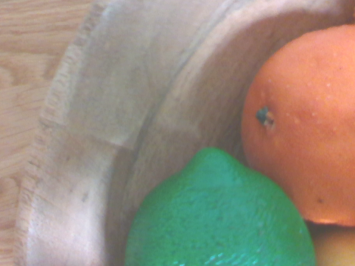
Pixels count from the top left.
* **the orange located at 324,124 z distance from camera:** 0.15m
* **point 214,166 camera distance:** 0.15m
* **larger camera distance point 260,161 or point 20,62:** point 20,62
* **distance camera to point 37,31:** 0.25m
* **distance from the orange located at 324,124 to point 260,161:** 0.03m
* **point 290,195 → point 156,57 length:** 0.07m
